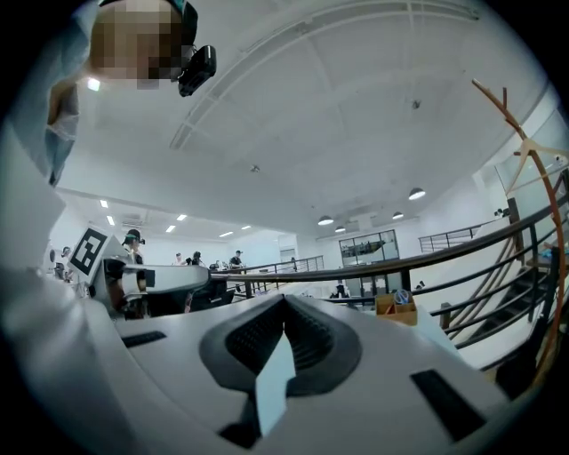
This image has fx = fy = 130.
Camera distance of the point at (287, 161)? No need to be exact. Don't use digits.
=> eleven feet
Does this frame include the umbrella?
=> no
